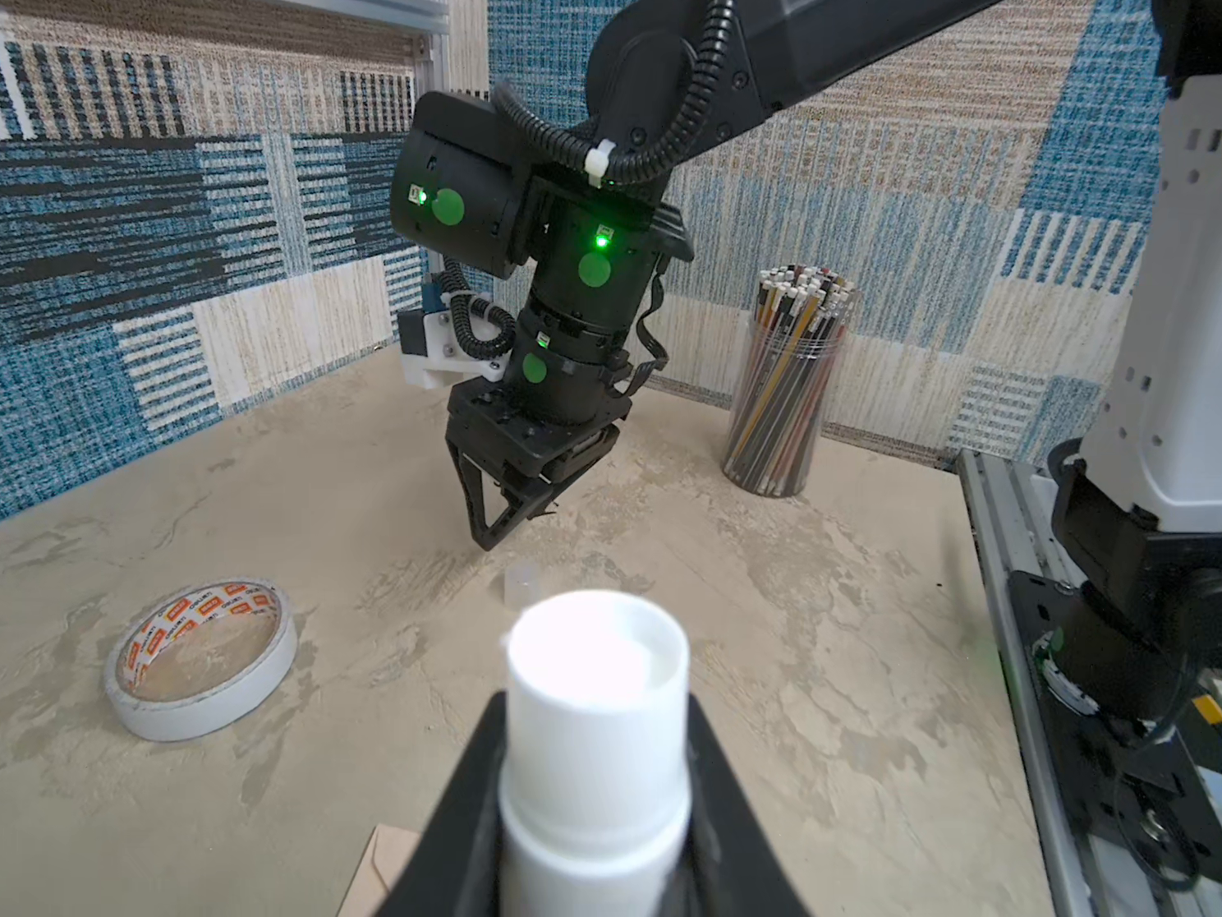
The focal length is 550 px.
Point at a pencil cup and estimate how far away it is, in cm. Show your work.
Pixel: (789, 384)
Opposite edges: (764, 495), (810, 267)
Apparent span = sqrt((810 - 764)^2 + (495 - 267)^2) = 233 px
True span ≈ 19.8 cm
Distance = focal length * true span / apparent span = 550 * 19.8 / 233 = 46.7 cm
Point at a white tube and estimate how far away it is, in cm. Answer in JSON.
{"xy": [596, 751], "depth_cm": 6.0}
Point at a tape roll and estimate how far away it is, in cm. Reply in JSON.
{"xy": [204, 665], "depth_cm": 33.6}
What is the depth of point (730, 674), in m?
0.357
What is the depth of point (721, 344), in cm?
71.7
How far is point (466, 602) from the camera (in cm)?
39.1
